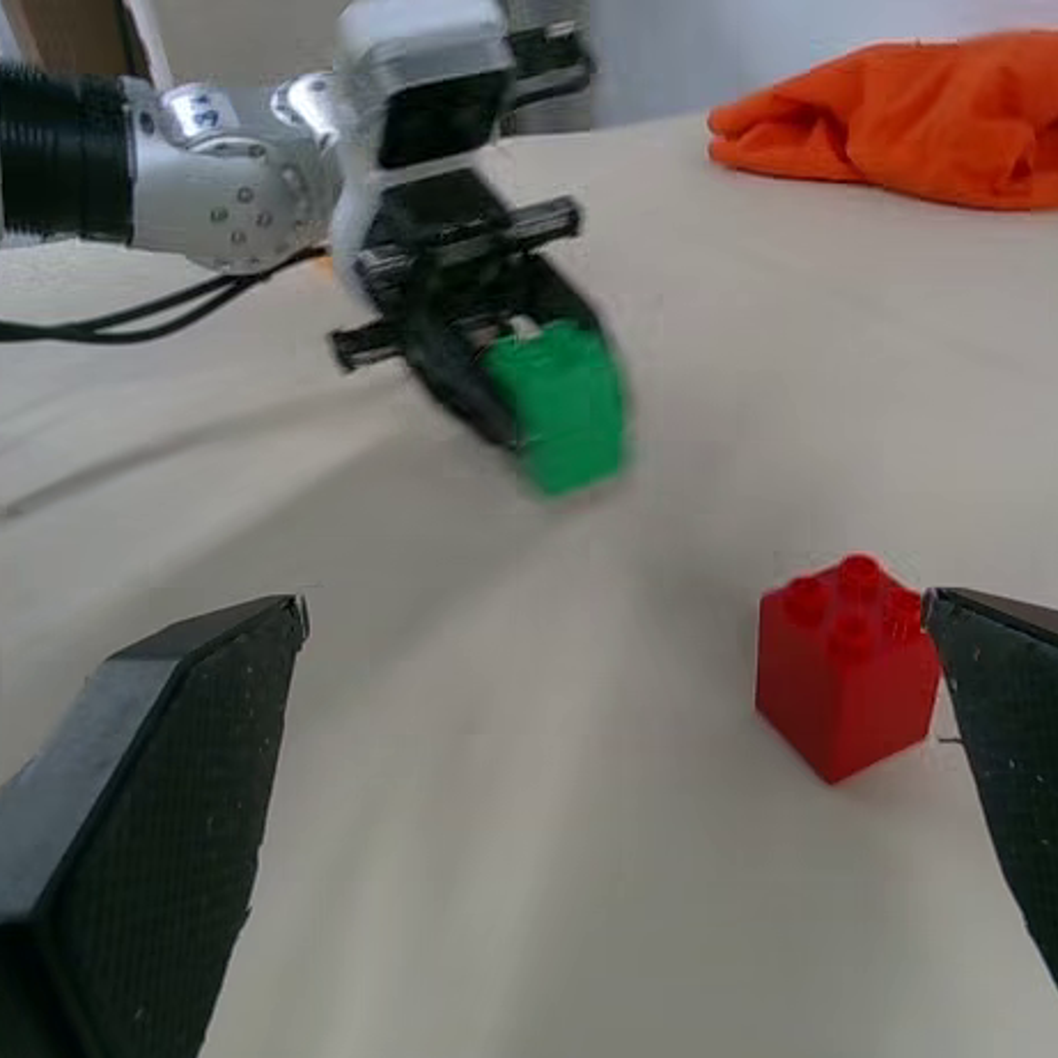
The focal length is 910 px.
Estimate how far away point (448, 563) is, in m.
0.30
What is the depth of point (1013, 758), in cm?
8.4
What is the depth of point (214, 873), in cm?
7.6
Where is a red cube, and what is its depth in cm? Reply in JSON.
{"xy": [841, 666], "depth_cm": 19.5}
